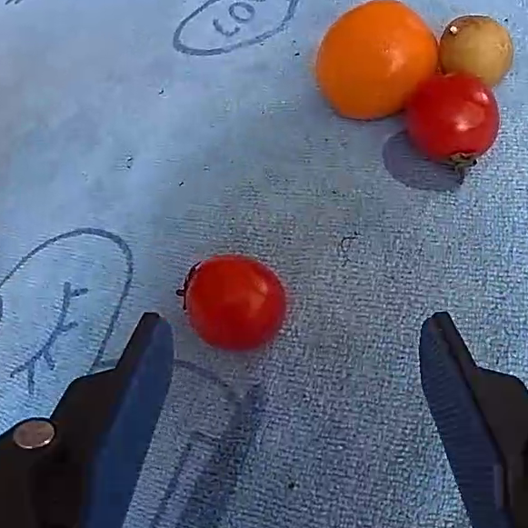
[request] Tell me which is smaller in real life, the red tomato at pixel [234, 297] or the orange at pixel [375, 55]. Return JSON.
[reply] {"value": "red tomato"}
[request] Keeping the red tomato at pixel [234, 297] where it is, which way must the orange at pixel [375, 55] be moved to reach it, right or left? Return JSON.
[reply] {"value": "left"}
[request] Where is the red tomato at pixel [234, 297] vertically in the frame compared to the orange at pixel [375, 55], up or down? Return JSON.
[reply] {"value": "down"}
